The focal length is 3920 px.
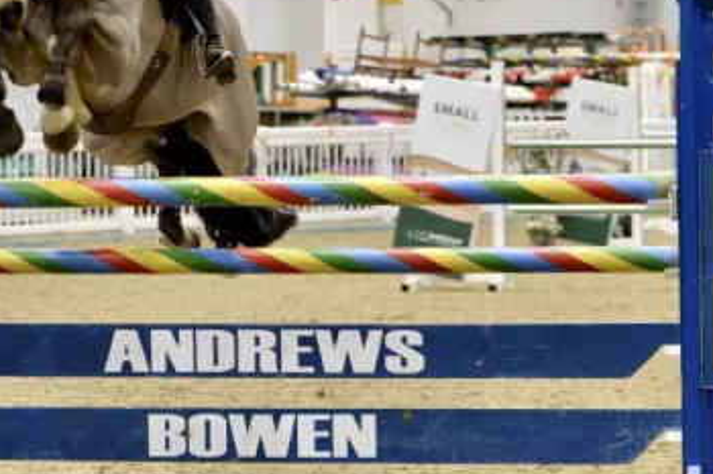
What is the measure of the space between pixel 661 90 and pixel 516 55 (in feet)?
24.4

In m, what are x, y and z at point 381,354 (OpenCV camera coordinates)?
(0.07, 0.31, 10.17)

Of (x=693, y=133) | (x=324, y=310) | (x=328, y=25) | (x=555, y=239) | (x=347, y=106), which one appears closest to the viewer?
(x=693, y=133)

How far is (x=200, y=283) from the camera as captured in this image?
954 inches

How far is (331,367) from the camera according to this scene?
1020cm

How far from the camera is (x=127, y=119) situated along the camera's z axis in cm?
1322

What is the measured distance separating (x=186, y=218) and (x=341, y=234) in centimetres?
506

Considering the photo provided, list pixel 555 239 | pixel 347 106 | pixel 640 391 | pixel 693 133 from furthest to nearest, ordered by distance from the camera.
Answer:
1. pixel 347 106
2. pixel 555 239
3. pixel 640 391
4. pixel 693 133

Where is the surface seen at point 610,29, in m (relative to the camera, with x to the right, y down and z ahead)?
(3.71, -3.04, 57.45)

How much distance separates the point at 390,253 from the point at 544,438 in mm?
633

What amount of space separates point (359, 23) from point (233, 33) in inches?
1503

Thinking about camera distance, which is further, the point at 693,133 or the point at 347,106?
the point at 347,106

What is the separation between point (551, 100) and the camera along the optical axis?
39.1 m

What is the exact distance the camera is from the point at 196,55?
44.4ft

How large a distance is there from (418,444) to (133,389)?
5.87 meters

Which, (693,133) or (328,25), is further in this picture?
(328,25)

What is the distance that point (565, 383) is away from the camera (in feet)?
52.7

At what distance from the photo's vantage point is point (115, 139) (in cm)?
1352

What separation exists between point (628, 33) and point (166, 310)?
28024mm

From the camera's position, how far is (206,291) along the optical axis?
2324 cm

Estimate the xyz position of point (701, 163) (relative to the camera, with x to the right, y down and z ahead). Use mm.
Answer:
(839, -178, 9556)

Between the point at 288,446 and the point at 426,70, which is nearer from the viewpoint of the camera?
the point at 288,446

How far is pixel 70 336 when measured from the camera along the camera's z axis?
414 inches
